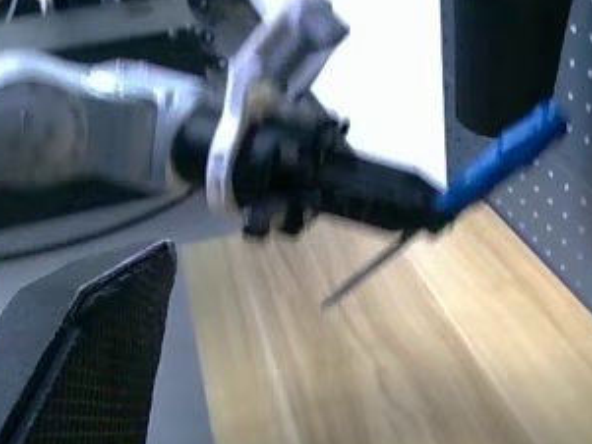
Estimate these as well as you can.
Given 9 inches, is the spot at (451,409) nearer the camera than that?
=> No.
What's the z-distance of the spot at (233,109) from the camera?
=> 14.9 inches or so.
whats closer to the camera the spot at (482,169) or the spot at (445,366)
=> It looks like the spot at (482,169) is nearer.
The spot at (199,150) to the spot at (386,179), how far?
=> Somewhere around 3.7 inches.
Distance between the spot at (451,409) and the spot at (124,71) please
=> Roughly 11.6 inches.
What depth does the camera see the spot at (124,71) at?
=> That's 16.0 inches.
